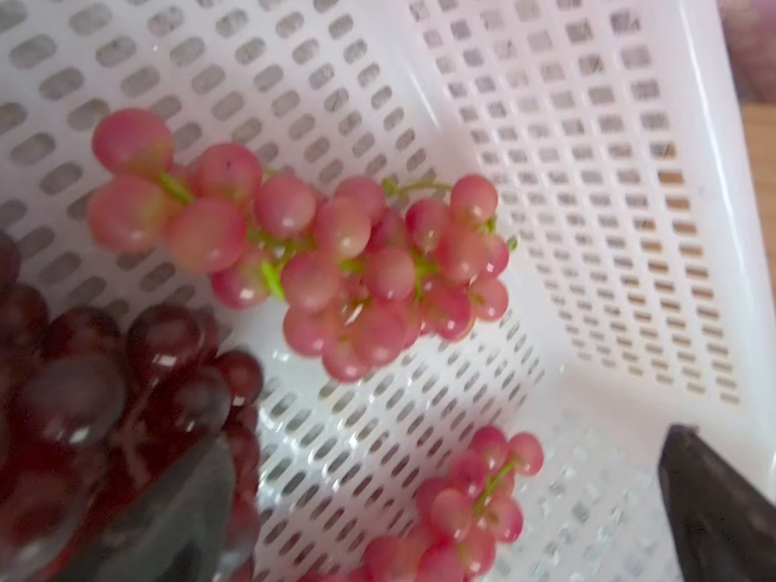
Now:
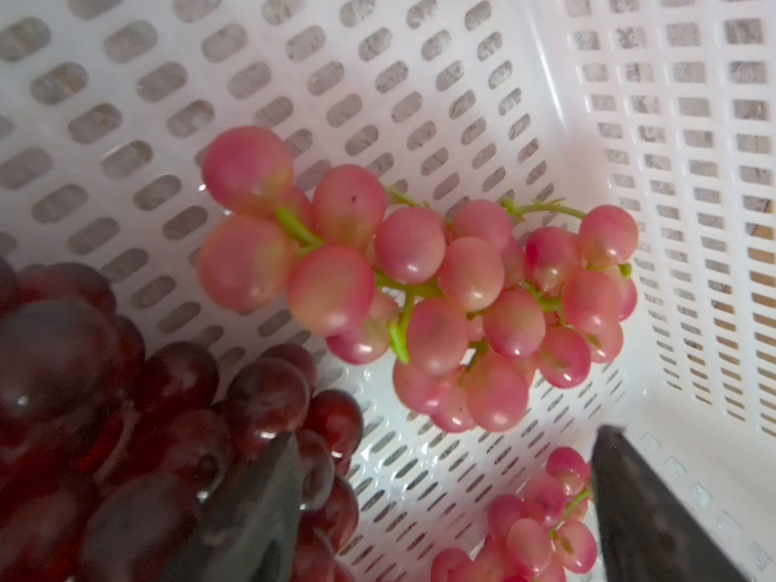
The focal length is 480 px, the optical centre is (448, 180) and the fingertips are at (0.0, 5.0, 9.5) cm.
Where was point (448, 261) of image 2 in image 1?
[320, 217]
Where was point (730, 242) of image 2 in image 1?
[575, 193]
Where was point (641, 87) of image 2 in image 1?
[479, 70]
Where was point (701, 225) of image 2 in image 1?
[553, 184]
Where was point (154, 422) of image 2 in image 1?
[56, 360]
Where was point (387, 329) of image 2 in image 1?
[262, 269]
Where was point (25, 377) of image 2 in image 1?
out of view
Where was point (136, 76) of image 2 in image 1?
[39, 79]
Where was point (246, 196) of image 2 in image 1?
[127, 160]
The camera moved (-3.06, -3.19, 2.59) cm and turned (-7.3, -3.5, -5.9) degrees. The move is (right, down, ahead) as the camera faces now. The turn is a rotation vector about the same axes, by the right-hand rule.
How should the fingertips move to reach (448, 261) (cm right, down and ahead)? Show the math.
Same point in image 1: (320, 217)
Lens distortion: small
With the camera's turn undone = (320, 217) rotated by (7.3, 3.5, 5.9) degrees = (351, 144)
Disparity in y = 144 − 261 = -117 px
Pixels from centre = 144 − 180 = -36 px
Depth = (focal length × move down − pixels from centre × move ahead) / disparity = (480 × (-3.19) − (-36) × 2.59) / (-117) = (-1531.2 − (-93.24)) / (-117) = -1437.96 / (-117) = 12.3 cm
Right of the camera = (x − centre x) × depth / focal length = (448 − 448) × 12.3 / 480 = 0.0 cm
Down from the camera = (y − centre y) × depth / focal length = (261 − 180) × 12.3 / 480 = 2.1 cm
Offset = (right, down, depth) − fingertips = (0.0, 2.1, 12.3) − (0.0, 5.0, 9.5) = (0.0, -2.9, 2.8) cm
Between the fingers? no
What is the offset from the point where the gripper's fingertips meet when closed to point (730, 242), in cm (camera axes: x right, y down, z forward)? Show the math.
Same point in image 1: (575, 193)
Lens distortion: small
With the camera's turn undone = (575, 193) rotated by (7.3, 3.5, 5.9) degrees = (608, 146)
Disparity in x = 608 − 730 = -122 px
Pixels from centre = 608 − 448 = 160 px
Depth = (focal length × move right − pixels from centre × move ahead) / disparity = (480 × (-3.06) − 160 × 2.59) / (-122) = (-1468.8 − 414.4) / (-122) = -1883.2 / (-122) = 15.4 cm
Right of the camera = (x − centre x) × depth / focal length = (730 − 448) × 15.4 / 480 = 9.0 cm
Down from the camera = (y − centre y) × depth / focal length = (242 − 180) × 15.4 / 480 = 2.0 cm
Offset = (right, down, depth) − fingertips = (9.0, 2.0, 15.4) − (0.0, 5.0, 9.5) = (9.0, -3.0, 5.9) cm
Between the fingers? no
